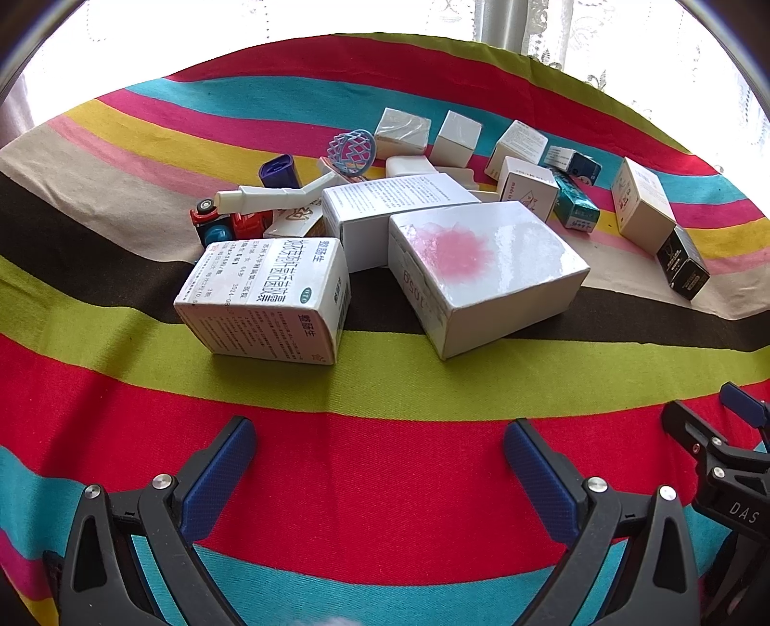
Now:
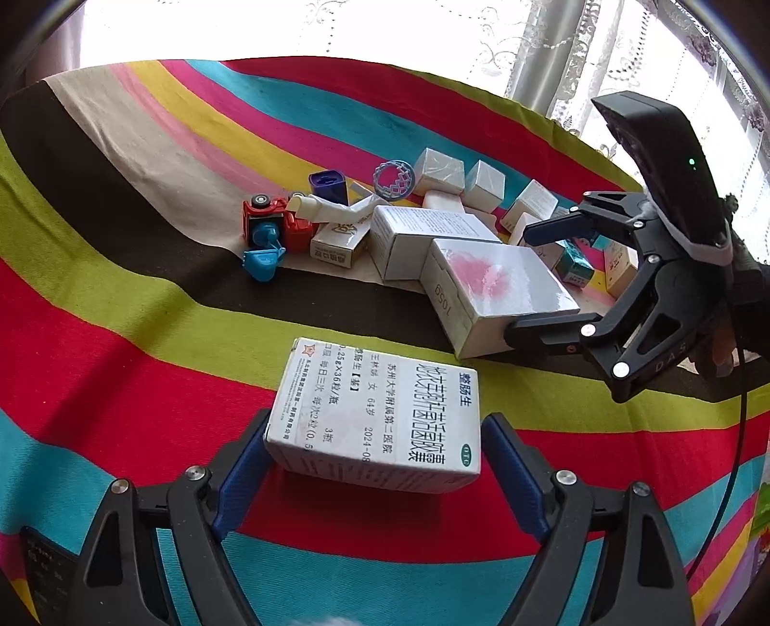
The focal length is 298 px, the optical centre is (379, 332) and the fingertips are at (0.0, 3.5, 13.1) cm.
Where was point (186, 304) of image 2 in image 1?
[147, 326]
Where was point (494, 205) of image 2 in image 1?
[467, 157]
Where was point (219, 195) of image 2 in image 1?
[170, 210]
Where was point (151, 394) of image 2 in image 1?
[127, 419]
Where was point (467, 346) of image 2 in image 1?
[448, 344]
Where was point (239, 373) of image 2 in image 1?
[195, 389]
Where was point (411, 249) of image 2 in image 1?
[365, 233]
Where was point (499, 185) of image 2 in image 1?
[470, 134]
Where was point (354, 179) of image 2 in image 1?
[316, 157]
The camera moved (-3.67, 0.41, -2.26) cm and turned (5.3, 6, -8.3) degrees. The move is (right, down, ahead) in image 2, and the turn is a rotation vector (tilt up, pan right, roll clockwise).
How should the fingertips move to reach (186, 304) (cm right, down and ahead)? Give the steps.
Same point in image 1: (147, 326)
Lens distortion: too large to triangulate
Depth: about 14.3 cm
Right of the camera: about -11.1 cm
Down from the camera: about -1.6 cm
From the fingertips = (right, down, depth) - fingertips = (-11.1, -1.6, 14.3) - (0.0, 3.5, 13.1) = (-11.1, -5.1, 1.2) cm
If I closed now, would that point be between the fingertips? no
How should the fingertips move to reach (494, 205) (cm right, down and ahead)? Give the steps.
Same point in image 1: (467, 157)
Lens distortion: too large to triangulate
Depth: about 25.7 cm
Right of the camera: about 11.2 cm
Down from the camera: about -12.4 cm
From the fingertips = (right, down, depth) - fingertips = (11.2, -12.4, 25.7) - (0.0, 3.5, 13.1) = (11.2, -15.9, 12.6) cm
If I closed now, would that point be between the fingertips? no
